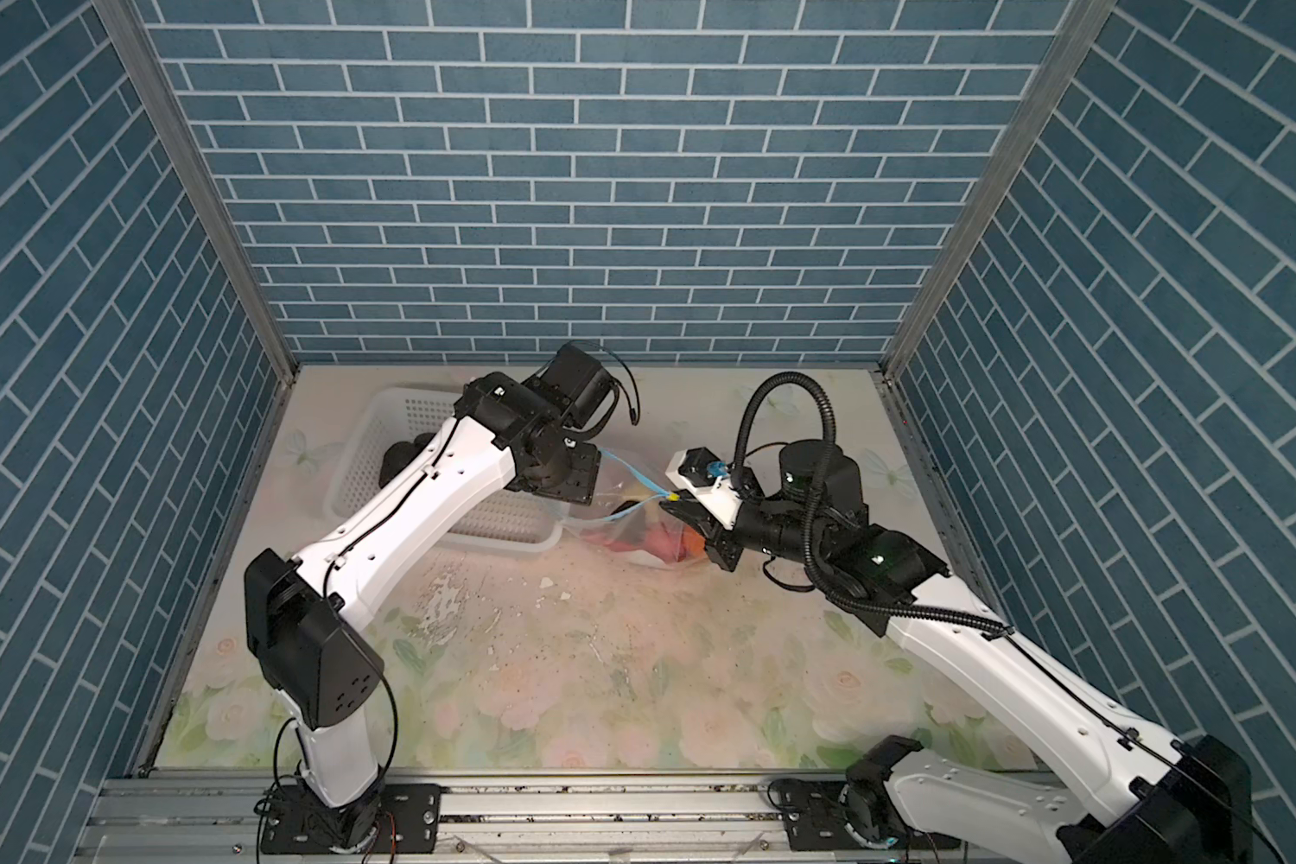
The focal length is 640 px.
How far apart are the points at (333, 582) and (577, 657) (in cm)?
50.9
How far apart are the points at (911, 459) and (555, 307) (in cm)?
69.0
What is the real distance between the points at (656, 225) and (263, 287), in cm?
69.1
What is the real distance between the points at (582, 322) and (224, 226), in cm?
61.4
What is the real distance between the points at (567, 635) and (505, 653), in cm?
9.0
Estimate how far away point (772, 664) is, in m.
0.88
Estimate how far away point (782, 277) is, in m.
1.12
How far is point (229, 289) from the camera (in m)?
1.08
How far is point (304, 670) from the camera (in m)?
0.45
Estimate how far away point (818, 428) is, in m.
0.51
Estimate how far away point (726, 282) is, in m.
1.13
